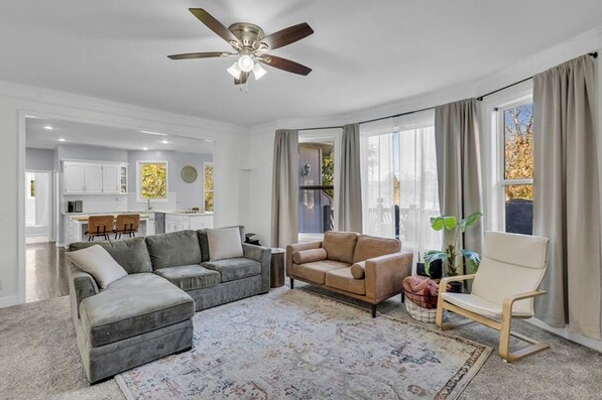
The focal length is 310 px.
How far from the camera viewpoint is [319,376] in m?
2.29

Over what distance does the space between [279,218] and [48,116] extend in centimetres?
354

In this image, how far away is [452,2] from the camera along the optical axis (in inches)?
82.8

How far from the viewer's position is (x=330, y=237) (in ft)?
15.0

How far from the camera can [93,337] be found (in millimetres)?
2180

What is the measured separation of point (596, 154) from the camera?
99.7 inches

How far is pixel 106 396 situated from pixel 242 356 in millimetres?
950

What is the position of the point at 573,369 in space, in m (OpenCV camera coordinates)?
(2.06, 1.28, 2.32)

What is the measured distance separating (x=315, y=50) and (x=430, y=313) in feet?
9.40

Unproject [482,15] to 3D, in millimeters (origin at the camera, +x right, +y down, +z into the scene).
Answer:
(1363, -1385, 2261)

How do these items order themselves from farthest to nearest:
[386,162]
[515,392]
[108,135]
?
[108,135] → [386,162] → [515,392]

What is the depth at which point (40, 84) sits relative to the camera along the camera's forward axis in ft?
12.2

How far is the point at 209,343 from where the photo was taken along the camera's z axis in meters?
2.80

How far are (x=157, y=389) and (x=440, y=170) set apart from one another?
12.3ft

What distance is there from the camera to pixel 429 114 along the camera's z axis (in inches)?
163

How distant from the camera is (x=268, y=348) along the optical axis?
8.87ft

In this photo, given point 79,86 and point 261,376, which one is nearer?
point 261,376

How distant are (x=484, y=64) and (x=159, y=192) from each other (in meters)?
8.44

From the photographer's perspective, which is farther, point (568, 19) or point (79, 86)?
point (79, 86)

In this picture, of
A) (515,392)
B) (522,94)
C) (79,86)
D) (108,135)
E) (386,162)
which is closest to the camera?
(515,392)

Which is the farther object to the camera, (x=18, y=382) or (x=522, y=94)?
(x=522, y=94)

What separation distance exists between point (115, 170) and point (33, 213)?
135 inches

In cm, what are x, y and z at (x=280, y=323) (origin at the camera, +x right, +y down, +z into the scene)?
(-21, 128, 320)
